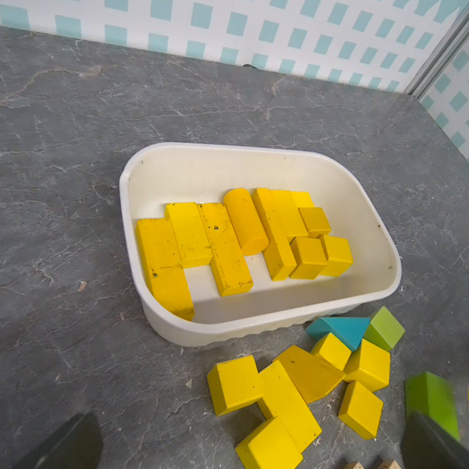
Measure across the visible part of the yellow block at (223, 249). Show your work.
True size ≈ 9.2 cm
Edges: (208, 203), (238, 293)
Size in the image = √((238 - 208)² + (293 - 203)²) = 95 px
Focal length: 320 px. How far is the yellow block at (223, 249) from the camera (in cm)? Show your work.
Depth = focal length × true size / size in the image = 320 × 9.2 / 95 = 31.0 cm
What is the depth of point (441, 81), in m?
0.717
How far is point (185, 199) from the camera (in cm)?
32.3
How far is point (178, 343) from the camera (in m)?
0.240
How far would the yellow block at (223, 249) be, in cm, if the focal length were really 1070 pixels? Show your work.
Depth = focal length × true size / size in the image = 1070 × 9.2 / 95 = 103.6 cm
